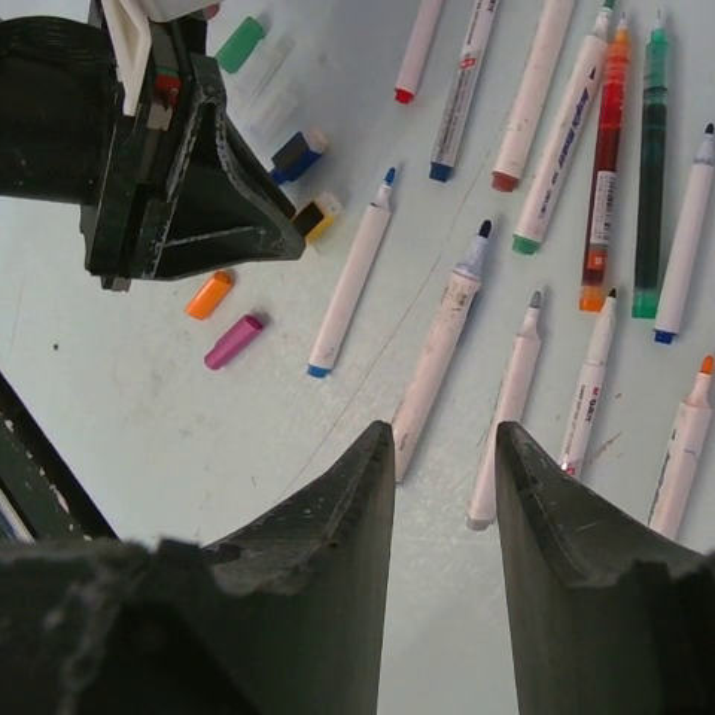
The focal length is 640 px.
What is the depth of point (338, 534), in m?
0.083
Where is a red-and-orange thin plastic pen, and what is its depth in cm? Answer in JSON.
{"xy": [618, 51], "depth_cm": 26.0}
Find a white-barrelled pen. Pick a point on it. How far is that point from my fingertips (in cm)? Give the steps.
Where the fingertips would meet: at (442, 435), depth ≈ 14.9 cm
White-barrelled pen: at (517, 379), depth ≈ 28.3 cm
Ahead = object depth − fingertip depth = 28.3 − 14.9 = 13.4 cm
Right of the fingertips ≈ 3.2 cm
Down from the fingertips ≈ -0.9 cm
Straight-line distance = √(ahead² + right² + down²) = √(13.4² + 3.2² + (-0.9)²) = 13.8 cm
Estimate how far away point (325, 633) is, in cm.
6.3
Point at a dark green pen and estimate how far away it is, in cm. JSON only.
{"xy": [657, 45], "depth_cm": 25.4}
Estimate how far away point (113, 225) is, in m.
0.239
